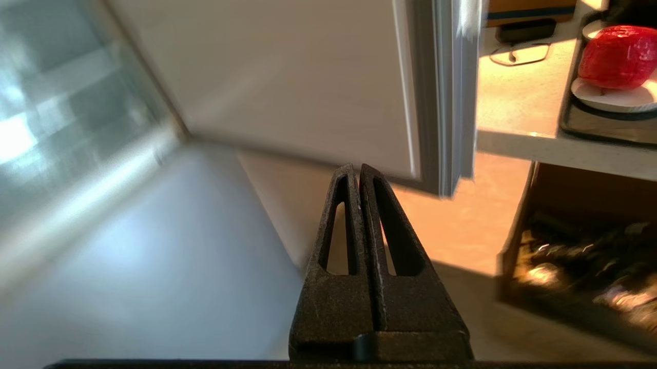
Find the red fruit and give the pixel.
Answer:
(618, 57)

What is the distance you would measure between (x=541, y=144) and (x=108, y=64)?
0.758 meters

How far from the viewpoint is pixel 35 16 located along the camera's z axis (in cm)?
54.7

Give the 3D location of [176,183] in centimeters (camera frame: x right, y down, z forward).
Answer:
(-32.6, -0.1, 72.1)

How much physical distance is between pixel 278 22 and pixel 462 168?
0.984 ft

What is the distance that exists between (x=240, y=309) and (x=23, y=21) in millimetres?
801

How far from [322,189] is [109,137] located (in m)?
0.681

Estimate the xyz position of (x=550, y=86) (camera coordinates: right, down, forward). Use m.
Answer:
(0.336, -0.146, 0.499)

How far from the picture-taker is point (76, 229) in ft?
1.959

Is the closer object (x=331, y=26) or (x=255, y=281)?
(x=331, y=26)

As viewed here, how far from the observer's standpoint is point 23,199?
1.927 ft

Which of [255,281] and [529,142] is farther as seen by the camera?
[255,281]

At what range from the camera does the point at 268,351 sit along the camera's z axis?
3.751 feet

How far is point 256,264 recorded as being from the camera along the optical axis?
3.240 ft

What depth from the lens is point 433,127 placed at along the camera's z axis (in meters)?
0.374

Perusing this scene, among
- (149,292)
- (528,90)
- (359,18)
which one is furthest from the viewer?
(149,292)

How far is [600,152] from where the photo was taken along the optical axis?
0.390m

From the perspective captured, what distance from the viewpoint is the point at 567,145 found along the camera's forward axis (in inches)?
16.07
